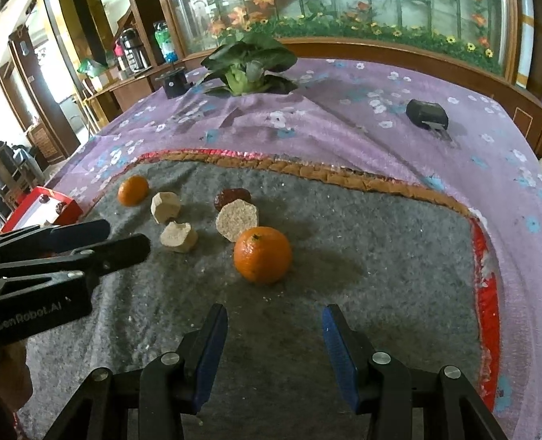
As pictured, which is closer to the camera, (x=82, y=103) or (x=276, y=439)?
(x=276, y=439)

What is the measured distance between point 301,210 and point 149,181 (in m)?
0.171

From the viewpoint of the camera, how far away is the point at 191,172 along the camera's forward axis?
23.6cm

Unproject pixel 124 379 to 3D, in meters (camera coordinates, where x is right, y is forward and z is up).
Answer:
(-0.051, 0.060, -0.052)

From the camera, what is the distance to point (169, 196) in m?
0.196

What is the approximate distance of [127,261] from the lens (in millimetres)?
123

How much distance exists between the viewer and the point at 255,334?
0.129 metres

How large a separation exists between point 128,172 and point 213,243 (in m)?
0.182

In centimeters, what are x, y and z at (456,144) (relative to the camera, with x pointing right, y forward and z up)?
(22.1, 22.7, 9.9)

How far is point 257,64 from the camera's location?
302 millimetres

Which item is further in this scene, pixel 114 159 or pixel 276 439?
pixel 114 159

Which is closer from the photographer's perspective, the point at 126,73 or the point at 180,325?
the point at 180,325

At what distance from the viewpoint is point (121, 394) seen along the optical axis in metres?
0.053

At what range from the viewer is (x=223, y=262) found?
164 mm

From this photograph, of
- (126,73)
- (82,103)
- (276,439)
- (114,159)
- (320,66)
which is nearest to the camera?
(276,439)

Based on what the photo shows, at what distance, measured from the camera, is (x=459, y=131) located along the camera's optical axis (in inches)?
9.77

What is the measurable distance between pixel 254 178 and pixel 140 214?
11.2cm

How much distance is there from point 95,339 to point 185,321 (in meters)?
0.081

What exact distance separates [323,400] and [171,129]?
0.387 meters

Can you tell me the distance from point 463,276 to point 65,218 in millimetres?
387

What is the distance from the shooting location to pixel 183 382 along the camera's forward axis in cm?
6.1

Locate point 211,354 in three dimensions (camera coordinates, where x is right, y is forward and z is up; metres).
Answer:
(-0.022, 0.079, -0.049)

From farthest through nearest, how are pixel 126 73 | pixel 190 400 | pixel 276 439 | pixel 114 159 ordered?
pixel 126 73 → pixel 114 159 → pixel 276 439 → pixel 190 400
